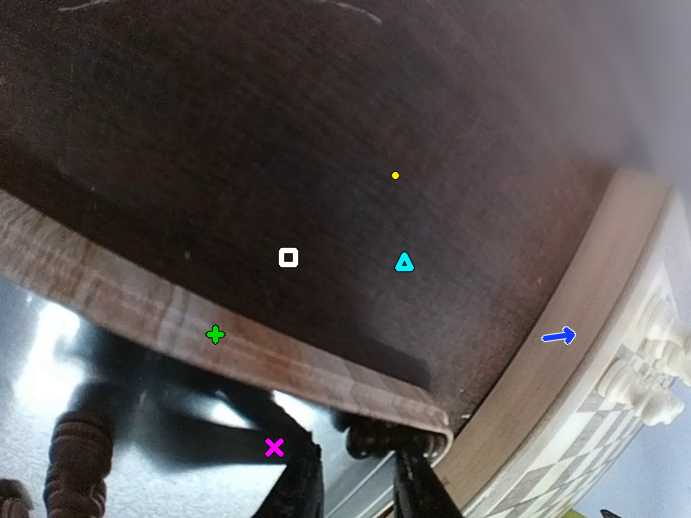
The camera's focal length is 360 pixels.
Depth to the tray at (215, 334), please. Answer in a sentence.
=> The distance between the lens and the tray at (215, 334) is 5.9 centimeters.
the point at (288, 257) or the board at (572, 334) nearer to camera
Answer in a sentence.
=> Measured from the camera, the closer of the point at (288, 257) and the board at (572, 334) is the point at (288, 257).
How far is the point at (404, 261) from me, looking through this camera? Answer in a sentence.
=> The point at (404, 261) appears at a camera distance of 8.0 centimeters.
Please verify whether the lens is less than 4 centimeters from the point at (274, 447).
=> nope
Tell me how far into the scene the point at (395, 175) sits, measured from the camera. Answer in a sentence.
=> Seen from the camera, the point at (395, 175) lies at a depth of 7.0 centimeters.
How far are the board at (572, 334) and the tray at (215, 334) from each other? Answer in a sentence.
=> The board at (572, 334) and the tray at (215, 334) sit about 10.4 centimeters from each other.
